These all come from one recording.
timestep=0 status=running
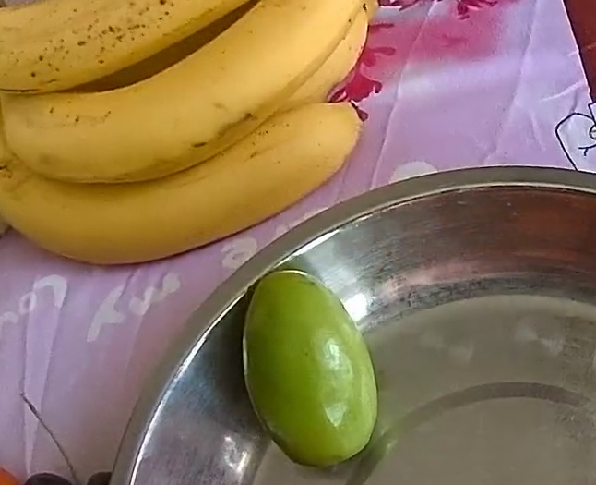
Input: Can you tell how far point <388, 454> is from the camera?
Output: approximately 16.6cm
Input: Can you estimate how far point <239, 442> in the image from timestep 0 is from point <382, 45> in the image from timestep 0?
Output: approximately 19.9cm
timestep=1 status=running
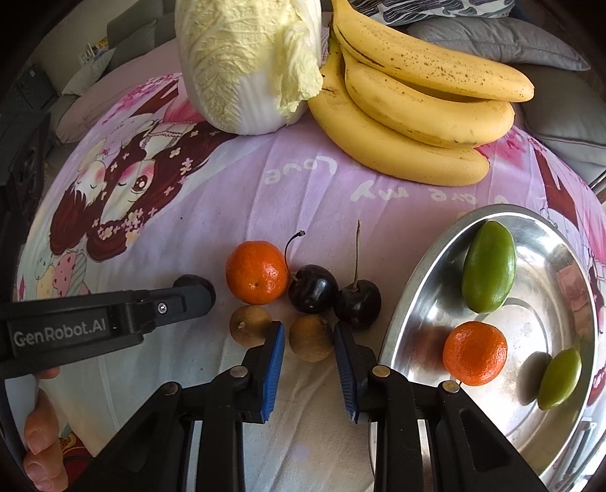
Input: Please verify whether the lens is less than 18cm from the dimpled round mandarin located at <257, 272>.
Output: yes
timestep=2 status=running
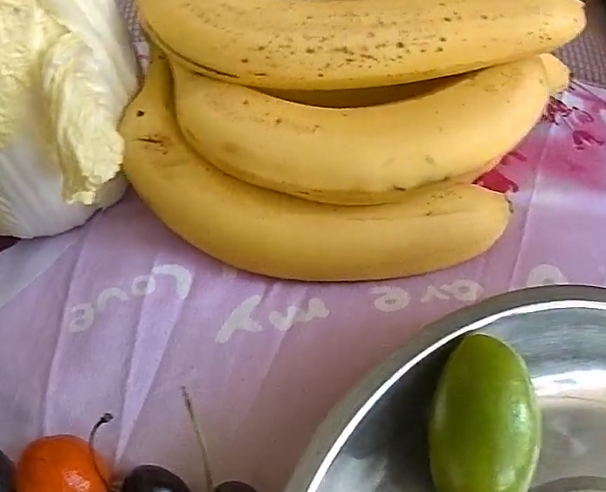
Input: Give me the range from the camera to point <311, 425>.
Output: approximately 18.2cm
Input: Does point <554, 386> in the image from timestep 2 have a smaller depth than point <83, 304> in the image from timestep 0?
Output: yes
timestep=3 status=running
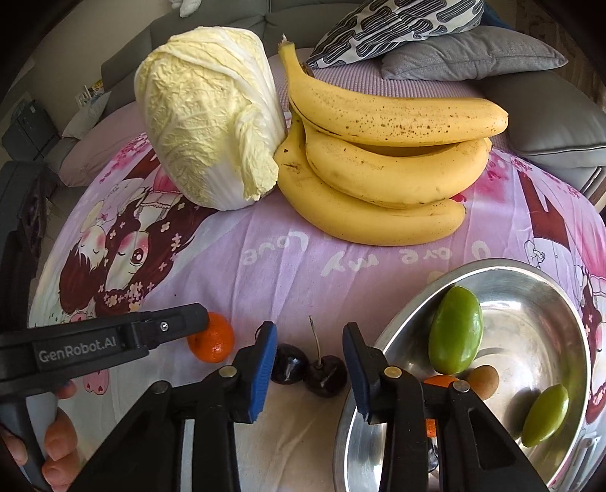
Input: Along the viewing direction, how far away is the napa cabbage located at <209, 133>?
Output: approximately 11.5cm
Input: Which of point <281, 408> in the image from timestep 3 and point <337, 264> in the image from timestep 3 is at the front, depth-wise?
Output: point <281, 408> in the image from timestep 3
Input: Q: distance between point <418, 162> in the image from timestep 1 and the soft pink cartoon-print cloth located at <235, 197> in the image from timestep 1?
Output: approximately 14.0cm
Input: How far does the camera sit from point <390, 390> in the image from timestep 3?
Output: approximately 7.0cm
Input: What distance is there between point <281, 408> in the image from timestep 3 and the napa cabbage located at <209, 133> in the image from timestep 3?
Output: approximately 18.6cm
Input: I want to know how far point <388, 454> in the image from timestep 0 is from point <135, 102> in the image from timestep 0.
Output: approximately 15.1cm
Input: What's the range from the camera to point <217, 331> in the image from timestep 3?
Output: approximately 14.8cm
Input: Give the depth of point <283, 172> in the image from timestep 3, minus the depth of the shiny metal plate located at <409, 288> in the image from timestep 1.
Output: 6.5cm
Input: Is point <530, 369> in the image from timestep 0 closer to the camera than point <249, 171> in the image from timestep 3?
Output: no
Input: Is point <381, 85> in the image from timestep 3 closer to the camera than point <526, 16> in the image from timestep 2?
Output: no
